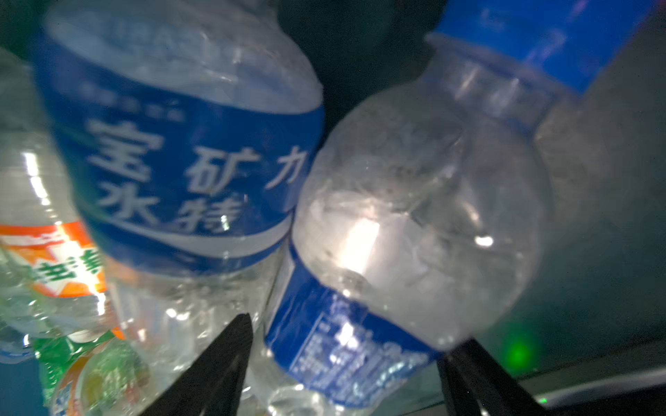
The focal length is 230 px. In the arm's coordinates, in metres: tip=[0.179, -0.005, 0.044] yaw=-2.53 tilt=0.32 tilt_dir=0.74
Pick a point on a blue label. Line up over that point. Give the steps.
Blue label: at (352, 357)
Spot straight below the gripper: (330, 324)
Offset right in the image ~ 0.013 m
Offset up in the image ~ 0.022 m (measured parallel to the ground, though from here the point appears below the landing spot)
Image right, in the arm's axes = (cos(yaw), sin(yaw)) = (cos(-2.53), sin(-2.53)) = (-0.819, -0.574)
Image up, in the arm's axes = (-sin(yaw), cos(yaw)) = (0.574, -0.819)
Move = offset right * image right + offset up * image up = 0.013 * (-0.819, -0.574) + 0.022 * (0.574, -0.819) = (0.002, -0.025) m
Target = tip + move = (0.179, -0.005) + (0.002, -0.025) = (0.181, -0.030) m
Distance to move = sqrt(0.002**2 + (-0.025)**2) = 0.025 m
Lined up to begin with (within 0.02 m)? 0.025 >= 0.02, so no
